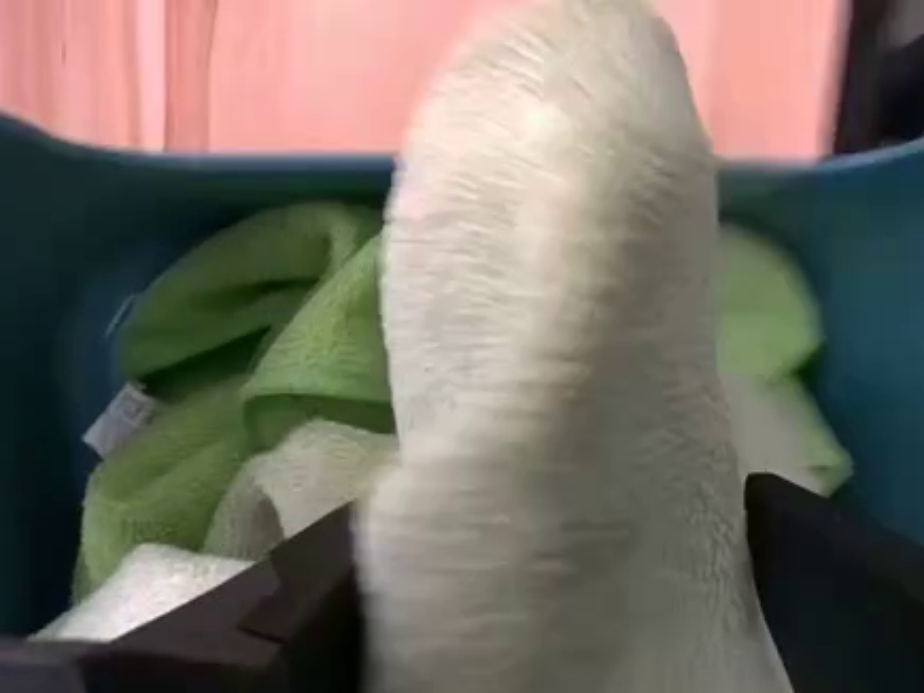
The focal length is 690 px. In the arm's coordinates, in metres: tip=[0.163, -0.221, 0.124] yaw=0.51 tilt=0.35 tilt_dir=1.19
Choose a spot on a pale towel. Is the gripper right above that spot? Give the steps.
Pale towel: pixel (559, 383)
Spot straight below the gripper: (595, 508)
Offset right in the image ≈ -0.015 m
Offset up in the image ≈ 0.024 m
Image right, in the arm's axes = (cos(yaw), sin(yaw)) = (cos(0.51), sin(0.51)) = (0.873, 0.488)
Image up, in the arm's axes = (-sin(yaw), cos(yaw)) = (-0.488, 0.873)
Move = offset right * image right + offset up * image up = -0.015 * (0.873, 0.488) + 0.024 * (-0.488, 0.873) = (-0.025, 0.014) m
Goal = tip + move = (0.163, -0.221) + (-0.025, 0.014) = (0.138, -0.207) m
Length of the move = sqrt((-0.025)^2 + 0.014^2) = 0.029 m
Lined up (within 0.02 m)? 0.029 >= 0.02, so no
